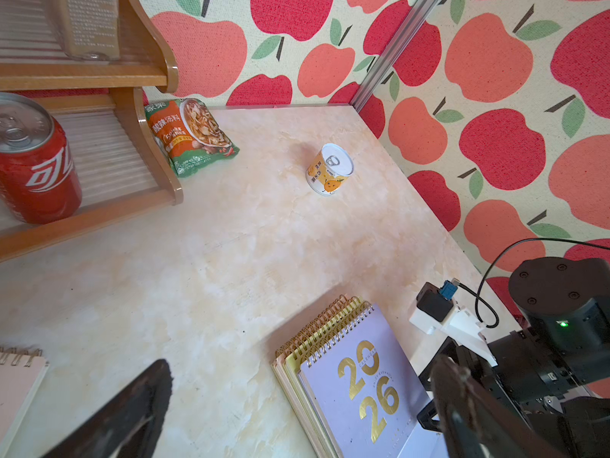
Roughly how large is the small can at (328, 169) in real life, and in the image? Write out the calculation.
Actual span ≈ 9.5 cm
Edges: (311, 187), (346, 151)
Span in pixels = √((346 − 311)² + (187 − 151)²) = 50 px
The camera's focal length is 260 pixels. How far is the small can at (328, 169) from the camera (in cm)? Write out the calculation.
Depth = focal length × actual span ÷ span in pixels = 260 × 9.5 ÷ 50 = 49.4 cm
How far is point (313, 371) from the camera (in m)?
0.273
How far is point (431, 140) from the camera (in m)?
0.708
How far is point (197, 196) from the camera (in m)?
0.381
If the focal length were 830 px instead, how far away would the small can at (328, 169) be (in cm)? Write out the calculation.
Depth = focal length × actual span ÷ span in pixels = 830 × 9.5 ÷ 50 = 157.7 cm
